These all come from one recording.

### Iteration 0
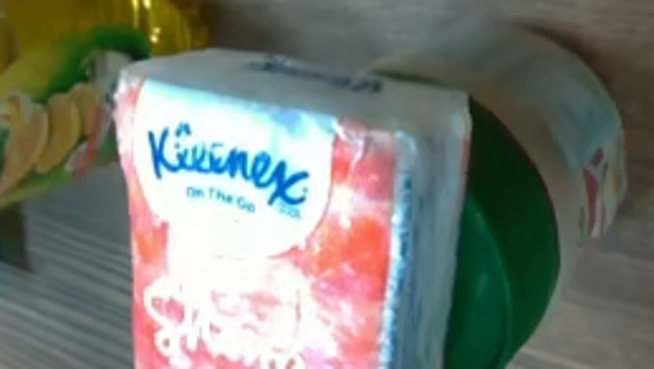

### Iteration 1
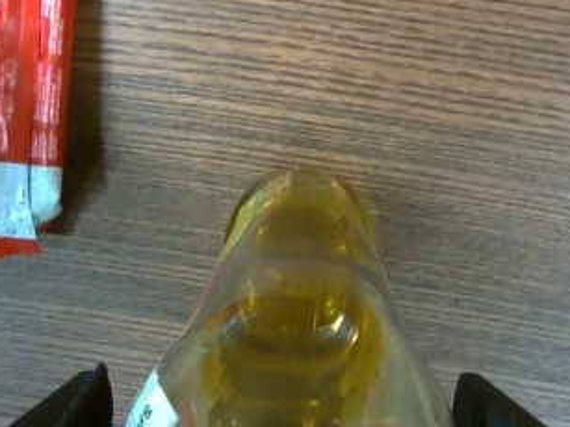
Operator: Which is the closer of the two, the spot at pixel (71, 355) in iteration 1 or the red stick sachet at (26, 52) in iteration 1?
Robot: The red stick sachet at (26, 52) in iteration 1
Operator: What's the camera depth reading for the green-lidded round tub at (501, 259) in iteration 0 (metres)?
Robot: 0.138 m
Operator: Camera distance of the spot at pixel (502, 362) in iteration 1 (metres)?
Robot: 0.204 m
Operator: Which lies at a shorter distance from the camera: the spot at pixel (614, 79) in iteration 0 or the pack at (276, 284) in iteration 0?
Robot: The pack at (276, 284) in iteration 0
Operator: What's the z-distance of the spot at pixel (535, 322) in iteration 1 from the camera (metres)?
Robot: 0.200 m
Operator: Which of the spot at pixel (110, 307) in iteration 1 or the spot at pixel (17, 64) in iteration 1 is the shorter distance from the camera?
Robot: The spot at pixel (17, 64) in iteration 1
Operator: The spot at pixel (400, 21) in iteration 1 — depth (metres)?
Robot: 0.180 m
